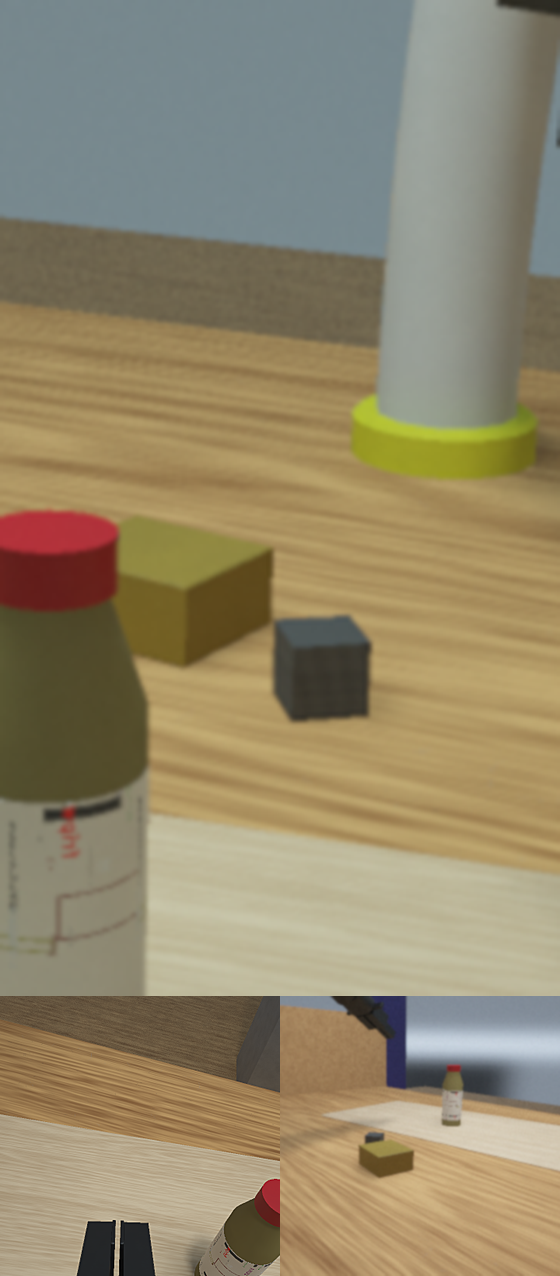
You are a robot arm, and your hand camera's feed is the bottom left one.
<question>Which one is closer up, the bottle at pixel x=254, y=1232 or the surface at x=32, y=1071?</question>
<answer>bottle at pixel x=254, y=1232</answer>
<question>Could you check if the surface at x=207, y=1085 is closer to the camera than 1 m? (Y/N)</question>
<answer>Y.</answer>
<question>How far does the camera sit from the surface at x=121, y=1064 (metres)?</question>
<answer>0.545</answer>
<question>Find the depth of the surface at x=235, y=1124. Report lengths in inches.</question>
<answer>19.5</answer>
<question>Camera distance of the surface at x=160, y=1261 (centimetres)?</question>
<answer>33.9</answer>
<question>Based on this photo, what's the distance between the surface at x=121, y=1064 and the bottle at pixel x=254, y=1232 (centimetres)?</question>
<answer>35.6</answer>
